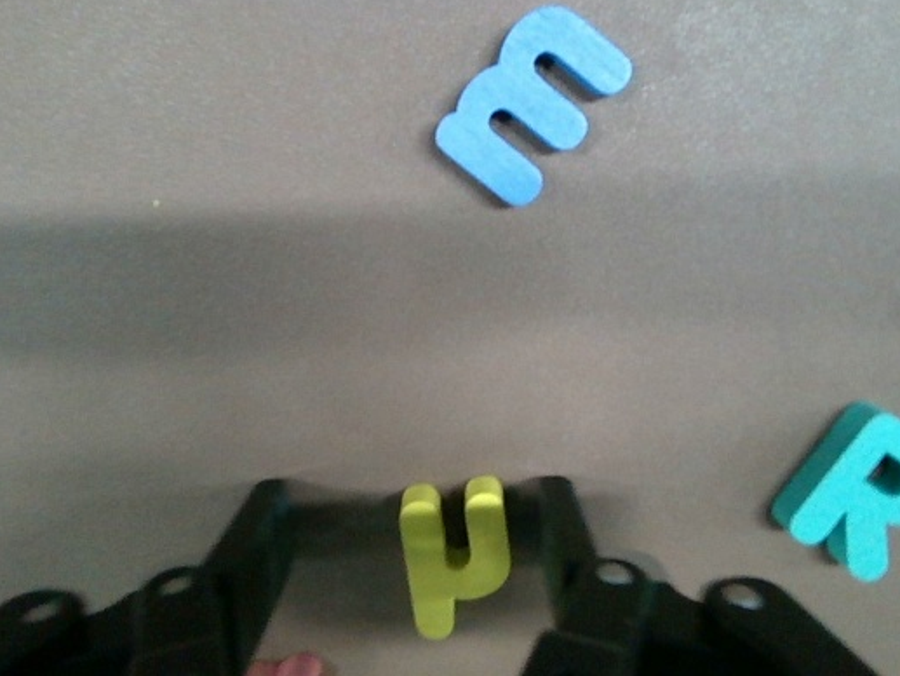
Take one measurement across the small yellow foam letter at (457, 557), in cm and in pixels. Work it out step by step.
Physical size: about 2.3 cm
Endpoints: (406, 564), (509, 551)
Apparent size = sqrt((509 - 406)^2 + (564 - 551)^2) = 104 px
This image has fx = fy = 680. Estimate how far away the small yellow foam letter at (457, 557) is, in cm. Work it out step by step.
Distance = focal length * physical size / apparent size = 680 * 2.3 / 104 = 15.0 cm
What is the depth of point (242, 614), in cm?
12.1
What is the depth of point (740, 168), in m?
0.14
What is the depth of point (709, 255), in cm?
14.4
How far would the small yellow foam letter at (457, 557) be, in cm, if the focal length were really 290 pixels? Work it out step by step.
Distance = focal length * physical size / apparent size = 290 * 2.3 / 104 = 6.4 cm
